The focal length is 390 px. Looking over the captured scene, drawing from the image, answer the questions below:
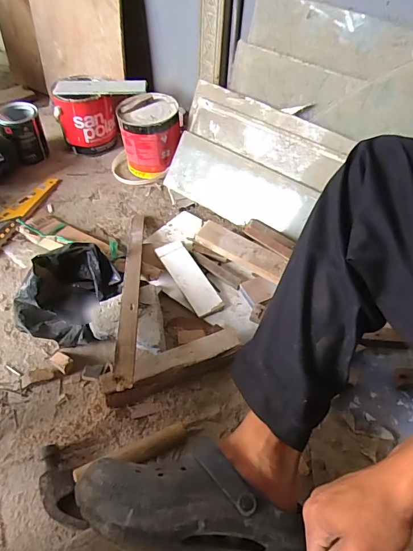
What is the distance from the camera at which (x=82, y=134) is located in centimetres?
101.2

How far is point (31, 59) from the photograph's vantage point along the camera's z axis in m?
1.247

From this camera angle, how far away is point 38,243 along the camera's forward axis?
0.834 m

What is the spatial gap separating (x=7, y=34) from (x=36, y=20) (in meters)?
0.244

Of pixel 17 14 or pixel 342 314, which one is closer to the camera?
pixel 342 314

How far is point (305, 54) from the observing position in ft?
2.559

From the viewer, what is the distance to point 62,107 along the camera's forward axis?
0.966 metres

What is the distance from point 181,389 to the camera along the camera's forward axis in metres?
0.649

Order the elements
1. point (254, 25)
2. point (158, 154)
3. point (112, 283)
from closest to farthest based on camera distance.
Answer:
point (112, 283) < point (254, 25) < point (158, 154)

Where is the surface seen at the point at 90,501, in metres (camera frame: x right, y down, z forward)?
(-0.115, 0.224, 0.384)

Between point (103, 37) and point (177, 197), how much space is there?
459 mm

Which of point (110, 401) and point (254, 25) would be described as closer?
point (110, 401)

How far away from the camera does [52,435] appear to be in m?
0.600

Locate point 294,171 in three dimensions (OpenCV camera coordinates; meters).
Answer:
(0.190, -0.226, 0.838)

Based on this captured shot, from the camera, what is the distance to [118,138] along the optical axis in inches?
42.13

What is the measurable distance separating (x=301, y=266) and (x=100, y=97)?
2.403ft

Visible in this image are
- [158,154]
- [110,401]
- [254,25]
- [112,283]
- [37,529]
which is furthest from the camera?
[158,154]

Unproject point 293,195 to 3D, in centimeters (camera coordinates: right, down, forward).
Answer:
(18.9, -17.4, 84.2)

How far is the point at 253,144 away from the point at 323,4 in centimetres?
28.5

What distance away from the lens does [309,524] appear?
333 millimetres

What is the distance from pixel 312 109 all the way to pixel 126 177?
1.587 ft

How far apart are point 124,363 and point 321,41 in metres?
0.699

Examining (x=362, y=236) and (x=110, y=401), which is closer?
(x=362, y=236)
